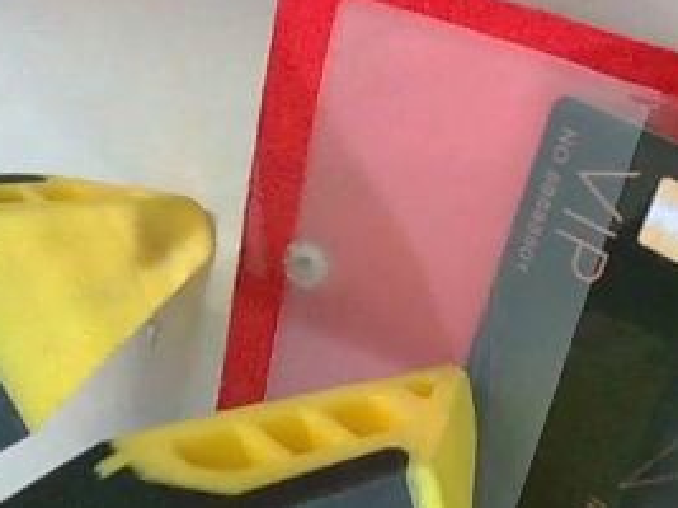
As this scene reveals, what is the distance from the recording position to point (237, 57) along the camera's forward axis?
23.5 cm

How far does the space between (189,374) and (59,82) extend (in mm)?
90

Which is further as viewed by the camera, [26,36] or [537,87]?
[26,36]

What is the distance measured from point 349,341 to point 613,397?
2.37 inches

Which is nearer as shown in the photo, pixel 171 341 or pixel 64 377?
pixel 64 377

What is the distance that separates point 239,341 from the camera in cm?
22.3

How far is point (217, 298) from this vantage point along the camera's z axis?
9.72 inches

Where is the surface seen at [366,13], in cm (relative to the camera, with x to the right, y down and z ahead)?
(0.6, -4.5, 19.6)

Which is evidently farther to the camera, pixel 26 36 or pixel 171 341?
pixel 26 36

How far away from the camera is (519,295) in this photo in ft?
0.567

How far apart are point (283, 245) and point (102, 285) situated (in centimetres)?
4.7

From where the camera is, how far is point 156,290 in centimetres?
24.2

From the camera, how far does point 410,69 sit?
18.9 cm

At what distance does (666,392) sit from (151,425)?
15.7 centimetres

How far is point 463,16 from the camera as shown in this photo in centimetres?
18.2

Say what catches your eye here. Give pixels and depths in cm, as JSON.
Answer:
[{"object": "card holder", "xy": [288, 151], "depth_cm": 20.9}]

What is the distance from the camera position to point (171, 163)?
0.255 metres

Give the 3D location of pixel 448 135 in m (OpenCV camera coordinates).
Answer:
(0.020, -0.021, 0.184)
